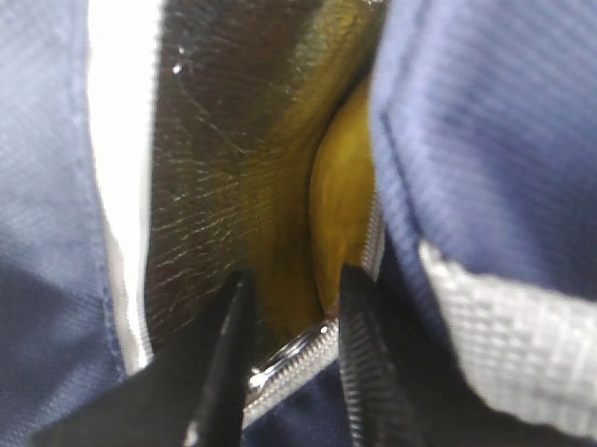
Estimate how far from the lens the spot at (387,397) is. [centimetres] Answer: The spot at (387,397) appears at a camera distance of 7.0 centimetres.
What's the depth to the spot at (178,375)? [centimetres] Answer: The range from the camera to the spot at (178,375) is 7.3 centimetres.
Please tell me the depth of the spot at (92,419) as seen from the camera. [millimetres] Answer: The camera sees the spot at (92,419) at a depth of 61 millimetres.
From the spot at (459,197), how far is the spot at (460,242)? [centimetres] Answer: The estimated distance from the spot at (460,242) to the spot at (459,197) is 0.7 centimetres.
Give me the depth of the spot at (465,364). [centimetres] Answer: Measured from the camera, the spot at (465,364) is 7.2 centimetres away.
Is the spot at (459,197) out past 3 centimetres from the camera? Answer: Yes
